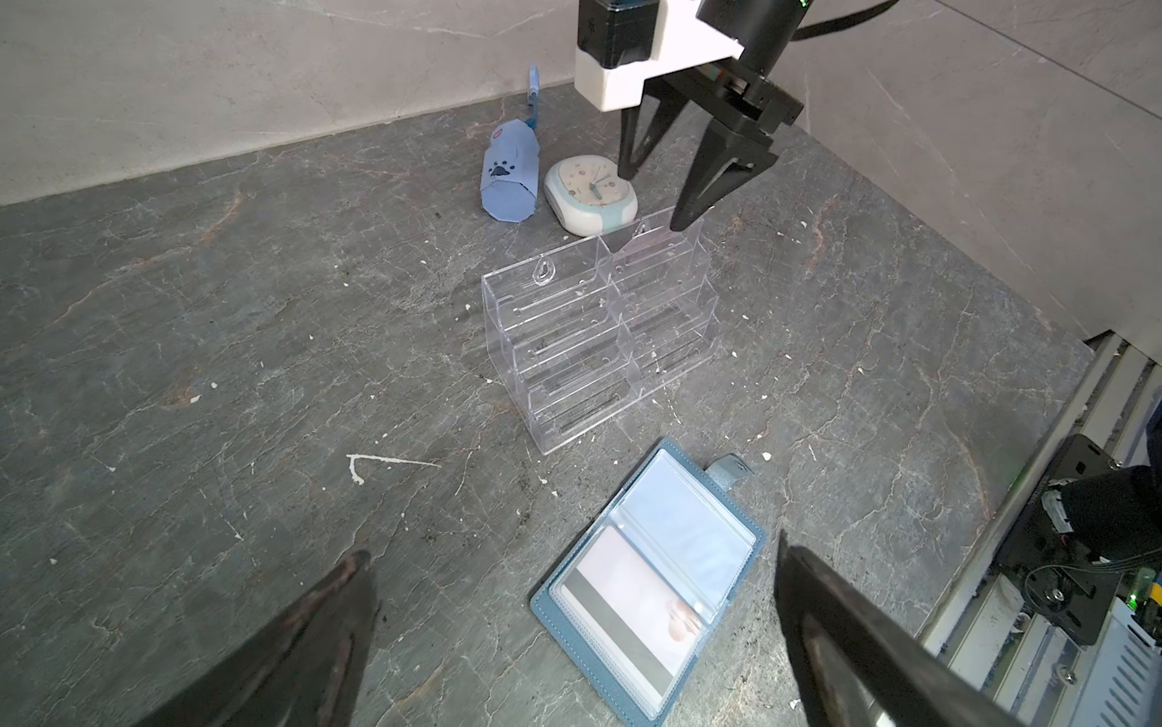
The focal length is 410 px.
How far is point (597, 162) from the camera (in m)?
0.479
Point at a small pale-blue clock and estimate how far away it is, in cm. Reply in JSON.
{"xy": [591, 195], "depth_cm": 45.8}
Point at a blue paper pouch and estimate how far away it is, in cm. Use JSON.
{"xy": [509, 171], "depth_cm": 40.8}
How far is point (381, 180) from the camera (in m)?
0.458
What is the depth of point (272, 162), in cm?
44.7
